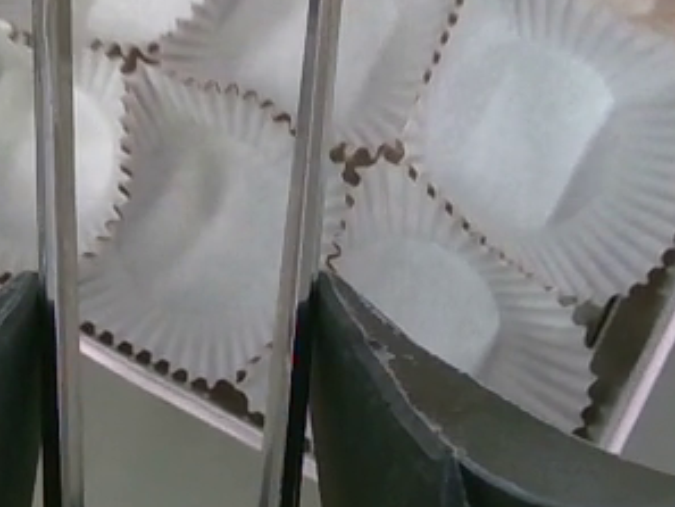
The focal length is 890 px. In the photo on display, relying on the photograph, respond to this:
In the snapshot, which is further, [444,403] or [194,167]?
[194,167]

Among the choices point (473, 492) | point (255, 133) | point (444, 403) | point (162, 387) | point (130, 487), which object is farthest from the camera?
point (130, 487)

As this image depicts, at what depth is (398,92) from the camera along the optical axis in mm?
217

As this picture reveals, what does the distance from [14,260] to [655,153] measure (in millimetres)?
154

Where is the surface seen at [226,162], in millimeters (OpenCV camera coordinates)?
(-29, -24, 230)

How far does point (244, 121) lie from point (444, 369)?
12.2cm

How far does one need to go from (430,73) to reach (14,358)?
0.130 meters

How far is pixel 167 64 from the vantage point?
0.207m

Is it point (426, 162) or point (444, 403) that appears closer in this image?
point (444, 403)

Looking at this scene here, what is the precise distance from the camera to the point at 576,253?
0.217 metres

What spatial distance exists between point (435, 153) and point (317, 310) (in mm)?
82

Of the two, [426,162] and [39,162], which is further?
[39,162]

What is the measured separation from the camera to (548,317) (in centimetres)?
20.8

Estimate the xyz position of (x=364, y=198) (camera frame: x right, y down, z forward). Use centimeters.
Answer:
(0.6, -1.3, 20.8)

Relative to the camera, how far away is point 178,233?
229 millimetres

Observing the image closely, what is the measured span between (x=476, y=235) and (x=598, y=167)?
0.149 ft

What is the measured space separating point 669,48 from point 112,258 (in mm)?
135

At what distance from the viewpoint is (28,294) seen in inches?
4.96

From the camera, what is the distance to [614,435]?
186mm

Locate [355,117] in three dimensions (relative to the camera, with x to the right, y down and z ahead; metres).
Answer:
(0.004, -0.034, 0.220)

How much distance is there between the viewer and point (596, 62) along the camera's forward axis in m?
0.223

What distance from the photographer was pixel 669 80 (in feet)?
0.687

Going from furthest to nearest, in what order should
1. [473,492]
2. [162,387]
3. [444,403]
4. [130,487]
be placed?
[130,487]
[162,387]
[444,403]
[473,492]
